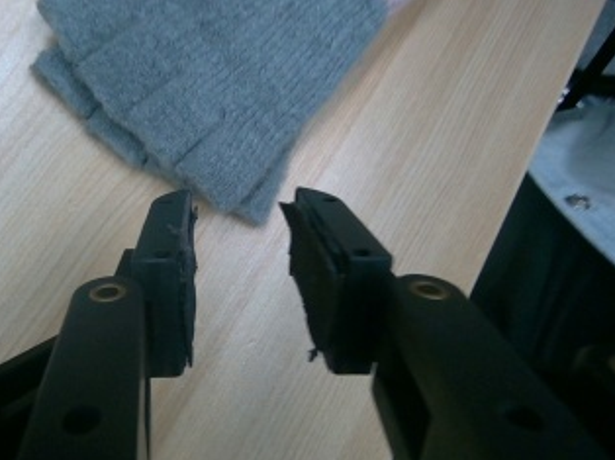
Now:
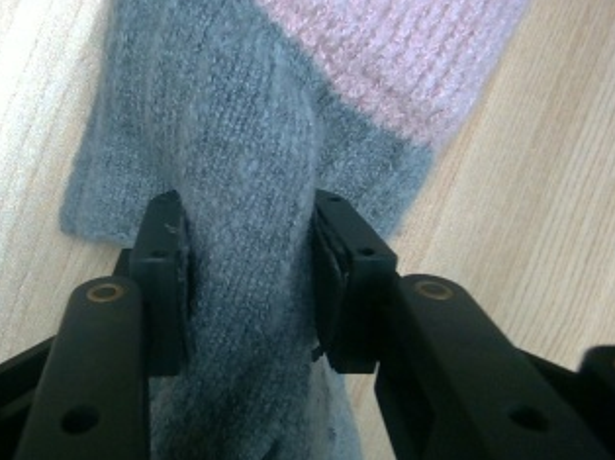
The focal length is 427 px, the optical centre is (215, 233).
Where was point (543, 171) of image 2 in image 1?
[448, 74]
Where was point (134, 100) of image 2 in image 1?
out of view
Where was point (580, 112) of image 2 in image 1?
[473, 45]
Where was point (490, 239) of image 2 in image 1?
[411, 107]
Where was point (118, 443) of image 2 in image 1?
on the gripper
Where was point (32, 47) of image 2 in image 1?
out of view
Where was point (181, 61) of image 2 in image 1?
out of view
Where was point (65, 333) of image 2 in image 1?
on the gripper
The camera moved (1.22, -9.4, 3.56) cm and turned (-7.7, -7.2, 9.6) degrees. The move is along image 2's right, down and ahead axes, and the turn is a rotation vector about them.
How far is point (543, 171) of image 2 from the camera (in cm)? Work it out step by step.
In image 1: (448, 74)
Lens distortion: small
With the camera's turn undone = (448, 74) rotated by (7.7, 7.2, -9.6) degrees = (503, -60)
Shift in y = -60 - 171 = -231 px
Pixels from centre = -60 - 233 = -293 px
Depth = (focal length * move down - pixels from centre * move ahead) / shift = (427 * (-9.4) - (-293) * 3.56) / (-231) = (-4013.8 - (-1043.08)) / (-231) = -2970.72 / (-231) = 12.9 cm
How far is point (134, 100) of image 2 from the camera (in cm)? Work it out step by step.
In image 1: out of view, so can't triangulate
Depth ~ 9.5 cm
